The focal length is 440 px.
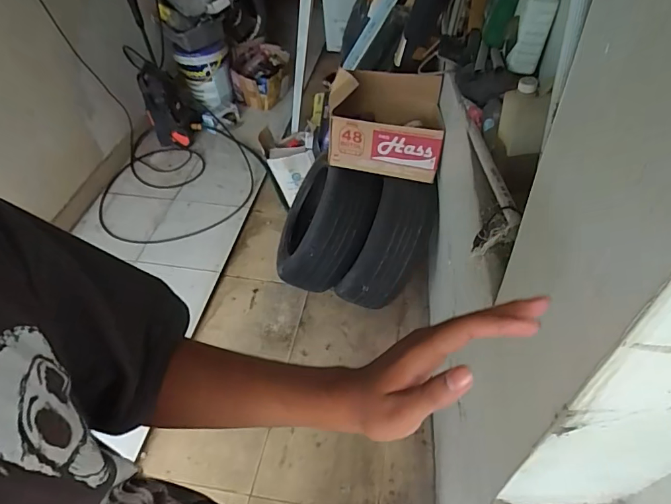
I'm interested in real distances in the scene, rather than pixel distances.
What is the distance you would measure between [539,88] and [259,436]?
1.33 meters

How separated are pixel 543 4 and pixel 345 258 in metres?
0.90

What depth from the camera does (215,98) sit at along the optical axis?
237.6cm

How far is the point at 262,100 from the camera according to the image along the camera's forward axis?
2353 mm

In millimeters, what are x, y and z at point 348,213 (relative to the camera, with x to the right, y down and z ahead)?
(47, -129, 1462)

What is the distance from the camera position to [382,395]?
12.62 inches

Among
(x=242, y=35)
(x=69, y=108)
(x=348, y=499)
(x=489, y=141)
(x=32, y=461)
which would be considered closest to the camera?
(x=32, y=461)

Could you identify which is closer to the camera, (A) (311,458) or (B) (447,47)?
(B) (447,47)

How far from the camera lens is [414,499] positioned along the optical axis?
51.45 inches

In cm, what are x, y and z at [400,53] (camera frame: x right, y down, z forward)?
(22.2, -67.4, 145.1)

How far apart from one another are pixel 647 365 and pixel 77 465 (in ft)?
1.20

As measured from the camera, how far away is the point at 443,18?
1269 mm

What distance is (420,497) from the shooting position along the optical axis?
1.31 m

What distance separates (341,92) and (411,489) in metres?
1.21

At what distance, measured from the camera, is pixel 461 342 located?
0.31 m

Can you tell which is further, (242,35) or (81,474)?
(242,35)

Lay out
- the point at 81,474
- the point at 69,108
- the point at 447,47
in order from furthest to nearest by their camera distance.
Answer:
the point at 69,108 > the point at 447,47 > the point at 81,474

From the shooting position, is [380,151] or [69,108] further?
[69,108]

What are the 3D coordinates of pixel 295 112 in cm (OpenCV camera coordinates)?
(-16.7, -60.3, 188.5)

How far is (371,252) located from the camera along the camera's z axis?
1.43 m

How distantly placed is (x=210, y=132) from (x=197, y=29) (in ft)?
1.57

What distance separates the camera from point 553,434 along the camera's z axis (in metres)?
0.41

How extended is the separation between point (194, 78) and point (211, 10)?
36.0 centimetres
